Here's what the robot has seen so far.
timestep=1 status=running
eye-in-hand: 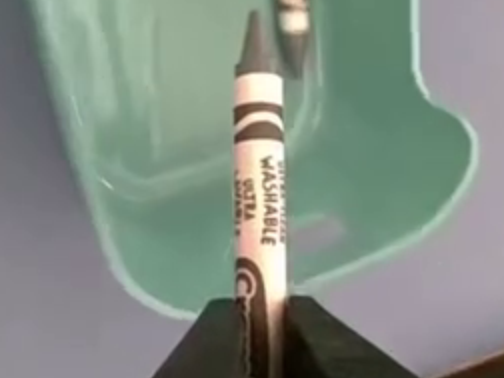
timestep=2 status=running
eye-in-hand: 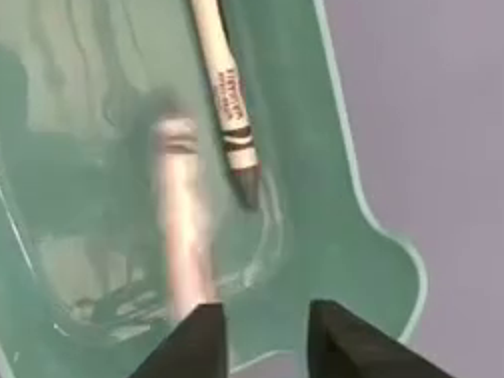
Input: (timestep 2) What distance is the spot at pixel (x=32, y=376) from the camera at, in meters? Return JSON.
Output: {"answer_m": 0.147}
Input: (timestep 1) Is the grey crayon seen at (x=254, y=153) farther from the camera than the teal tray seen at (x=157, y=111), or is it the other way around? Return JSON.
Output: {"answer": "teal tray"}
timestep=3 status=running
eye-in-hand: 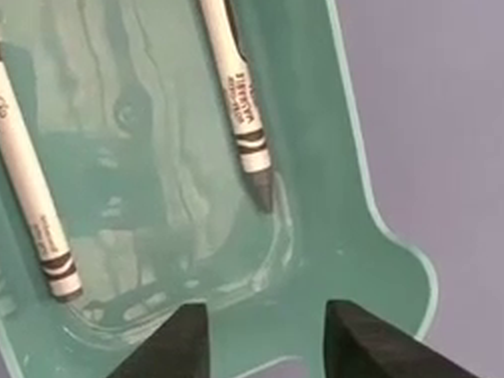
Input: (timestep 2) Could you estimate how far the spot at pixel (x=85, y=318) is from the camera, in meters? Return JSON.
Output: {"answer_m": 0.189}
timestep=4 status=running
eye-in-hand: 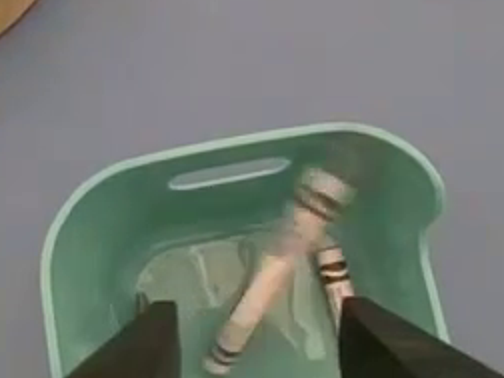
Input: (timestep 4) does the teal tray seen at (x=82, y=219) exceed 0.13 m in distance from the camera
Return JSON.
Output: {"answer": true}
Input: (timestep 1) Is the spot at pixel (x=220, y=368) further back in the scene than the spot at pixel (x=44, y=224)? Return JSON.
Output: {"answer": false}
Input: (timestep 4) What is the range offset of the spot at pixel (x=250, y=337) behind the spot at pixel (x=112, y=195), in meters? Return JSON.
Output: {"answer_m": 0.039}
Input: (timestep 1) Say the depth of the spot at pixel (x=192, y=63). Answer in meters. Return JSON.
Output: {"answer_m": 0.193}
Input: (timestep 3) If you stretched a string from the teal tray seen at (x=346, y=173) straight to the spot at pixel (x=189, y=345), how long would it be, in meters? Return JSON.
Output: {"answer_m": 0.107}
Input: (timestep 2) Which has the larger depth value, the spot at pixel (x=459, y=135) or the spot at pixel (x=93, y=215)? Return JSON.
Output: {"answer": "spot at pixel (x=459, y=135)"}
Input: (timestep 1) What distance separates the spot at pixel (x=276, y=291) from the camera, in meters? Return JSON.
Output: {"answer_m": 0.107}
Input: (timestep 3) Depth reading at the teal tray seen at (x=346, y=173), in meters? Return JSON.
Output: {"answer_m": 0.186}
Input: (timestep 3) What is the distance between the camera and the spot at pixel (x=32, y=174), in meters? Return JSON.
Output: {"answer_m": 0.172}
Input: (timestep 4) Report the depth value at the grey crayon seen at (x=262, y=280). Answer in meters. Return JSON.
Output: {"answer_m": 0.215}
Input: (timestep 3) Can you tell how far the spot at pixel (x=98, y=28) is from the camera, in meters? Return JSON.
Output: {"answer_m": 0.183}
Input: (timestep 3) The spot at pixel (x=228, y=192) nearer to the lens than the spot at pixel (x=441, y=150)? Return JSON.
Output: {"answer": true}
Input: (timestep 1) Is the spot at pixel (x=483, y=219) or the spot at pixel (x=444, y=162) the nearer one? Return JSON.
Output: {"answer": "spot at pixel (x=444, y=162)"}
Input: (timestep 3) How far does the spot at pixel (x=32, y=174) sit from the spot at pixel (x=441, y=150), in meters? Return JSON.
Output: {"answer_m": 0.141}
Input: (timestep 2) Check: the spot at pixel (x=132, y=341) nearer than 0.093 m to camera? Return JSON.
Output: {"answer": false}
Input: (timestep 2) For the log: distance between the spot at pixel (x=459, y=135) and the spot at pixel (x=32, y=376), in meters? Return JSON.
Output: {"answer_m": 0.169}
